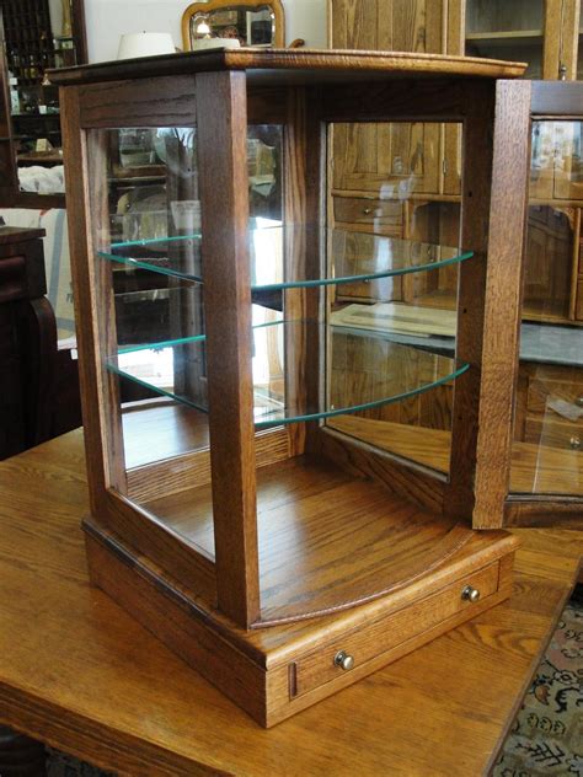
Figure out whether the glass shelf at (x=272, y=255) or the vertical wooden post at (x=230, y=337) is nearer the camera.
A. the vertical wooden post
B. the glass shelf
A. the vertical wooden post
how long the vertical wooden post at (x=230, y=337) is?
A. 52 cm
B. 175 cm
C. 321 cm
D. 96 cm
A. 52 cm
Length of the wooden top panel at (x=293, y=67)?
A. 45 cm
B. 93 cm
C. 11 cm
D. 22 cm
A. 45 cm
